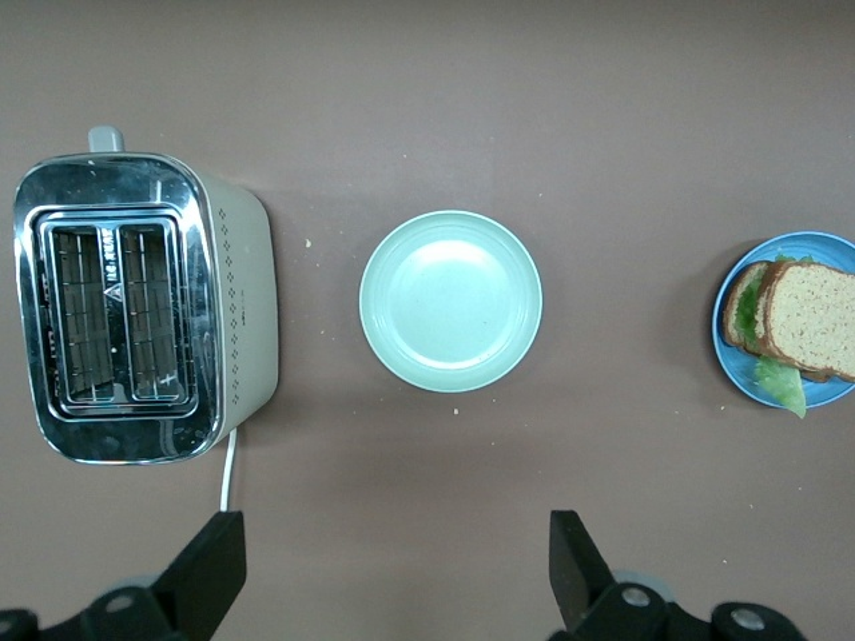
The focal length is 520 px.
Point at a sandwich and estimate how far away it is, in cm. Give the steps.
Location: (788, 317)
Edge pixels: (788, 259), (788, 407)
Apparent size = 407 - 259 = 148 px
Physical size: about 15.5 cm
Distance = focal length * physical size / apparent size = 520 * 15.5 / 148 = 54.5 cm
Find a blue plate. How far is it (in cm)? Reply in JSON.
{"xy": [830, 250], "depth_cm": 58.0}
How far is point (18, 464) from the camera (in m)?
0.598
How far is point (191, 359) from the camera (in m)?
0.406
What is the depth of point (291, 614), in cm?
62.3
